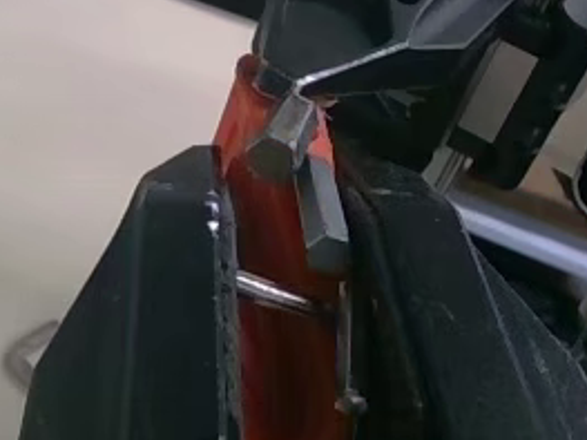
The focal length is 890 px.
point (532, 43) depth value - 153 millimeters
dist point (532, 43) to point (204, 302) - 103 millimeters
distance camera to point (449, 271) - 75 millimeters
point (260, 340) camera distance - 85 millimeters
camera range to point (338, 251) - 81 millimeters
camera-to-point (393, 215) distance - 81 millimeters
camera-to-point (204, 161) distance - 87 millimeters
